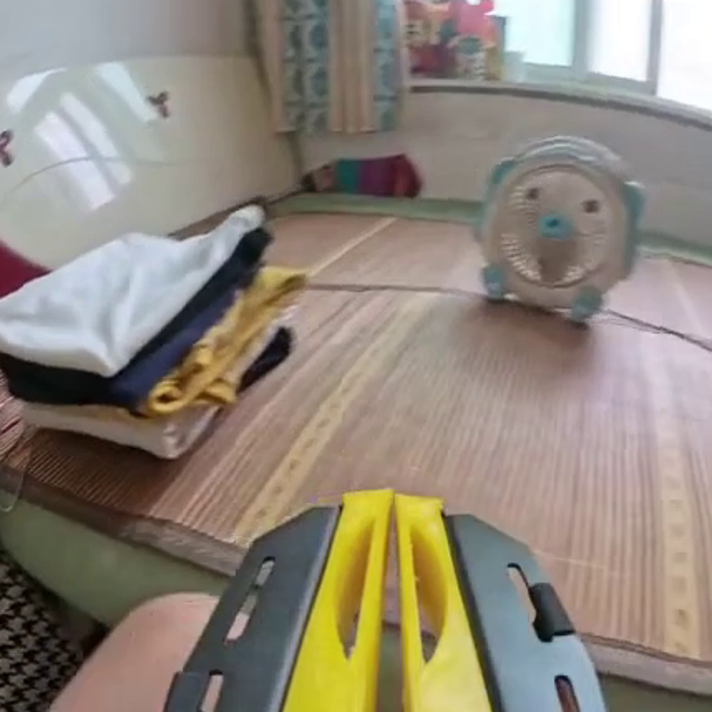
1. dist the spot at (x=78, y=583) to the spot at (x=82, y=448) (metres)? Answer in JSON.
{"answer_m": 0.205}
2. Does the spot at (x=334, y=209) lie beyond 3.2 meters of the camera? Answer in JSON.
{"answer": false}
3. Which of these two is further from the camera: the spot at (x=82, y=448), the spot at (x=140, y=507)? Answer in JSON.
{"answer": "spot at (x=82, y=448)"}
4. What's the distance to the spot at (x=78, y=583) from the camera position (metres)? Answer in JSON.
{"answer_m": 0.447}
5. From the camera's point of view, which is nearer: the spot at (x=349, y=199) or the spot at (x=631, y=651)? Answer in JSON.
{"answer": "spot at (x=631, y=651)"}
6. So is the spot at (x=706, y=671) further from the camera than 0.18 meters, would you say? Answer in JSON.
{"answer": true}
7. Give the 3D distance separating the spot at (x=631, y=651) and the spot at (x=706, y=671). Measure in metres. Answer in JSON.
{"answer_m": 0.071}
